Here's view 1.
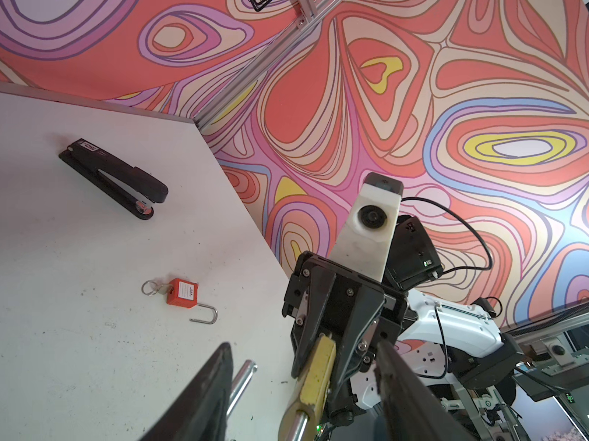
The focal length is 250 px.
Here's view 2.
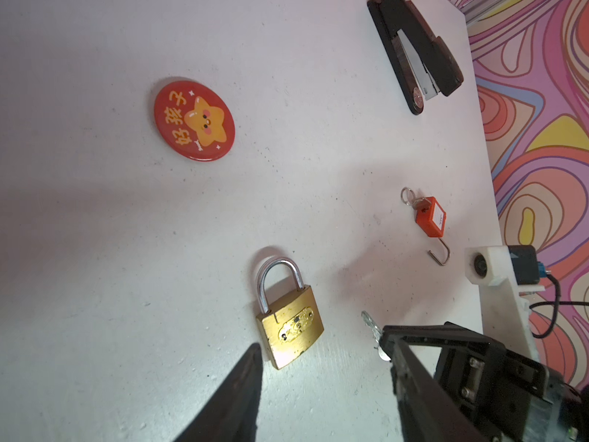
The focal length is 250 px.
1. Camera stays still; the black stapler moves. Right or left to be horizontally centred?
left
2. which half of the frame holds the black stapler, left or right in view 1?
left
